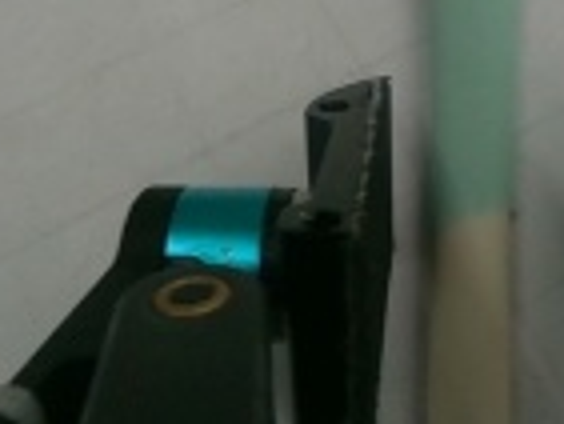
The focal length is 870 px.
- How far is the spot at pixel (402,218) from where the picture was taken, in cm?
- 10.9 cm
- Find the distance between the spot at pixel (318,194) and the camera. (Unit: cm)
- 7.4 cm
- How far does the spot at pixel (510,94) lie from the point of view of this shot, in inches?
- 4.4 in
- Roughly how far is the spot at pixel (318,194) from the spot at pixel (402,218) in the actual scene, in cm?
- 3.8 cm
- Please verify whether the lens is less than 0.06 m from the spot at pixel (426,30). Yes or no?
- no
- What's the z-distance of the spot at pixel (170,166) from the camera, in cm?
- 11.9 cm
